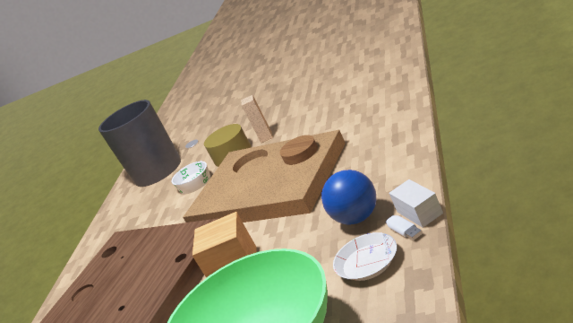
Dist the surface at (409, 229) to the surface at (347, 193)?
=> 71 mm
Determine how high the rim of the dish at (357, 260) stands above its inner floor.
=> 8 mm
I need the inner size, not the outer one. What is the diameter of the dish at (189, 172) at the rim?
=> 51 mm
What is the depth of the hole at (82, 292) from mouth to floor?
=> 4 mm
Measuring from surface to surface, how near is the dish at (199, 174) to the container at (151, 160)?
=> 53 mm
